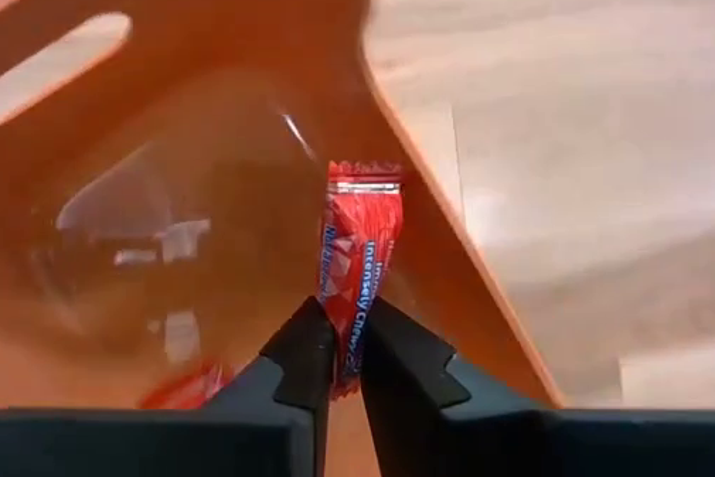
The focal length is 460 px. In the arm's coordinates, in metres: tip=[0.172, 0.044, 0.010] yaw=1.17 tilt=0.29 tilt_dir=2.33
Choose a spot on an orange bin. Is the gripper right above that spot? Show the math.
Orange bin: pixel (105, 204)
Where the gripper would land: (330, 295)
Error right in the image: about -0.062 m
Error up in the image: about 0.026 m
Image right, in the arm's axes = (cos(yaw), sin(yaw)) = (cos(1.17), sin(1.17)) = (0.390, 0.921)
Image up, in the arm's axes = (-sin(yaw), cos(yaw)) = (-0.921, 0.390)
Move = error right * image right + error up * image up = -0.062 * (0.390, 0.921) + 0.026 * (-0.921, 0.390) = (-0.048, -0.047) m
Goal = tip + move = (0.172, 0.044) + (-0.048, -0.047) = (0.124, -0.003) m
Length of the move = sqrt((-0.048)^2 + (-0.047)^2) = 0.067 m
Lined up (within 0.02 m)? 0.067 >= 0.02, so no
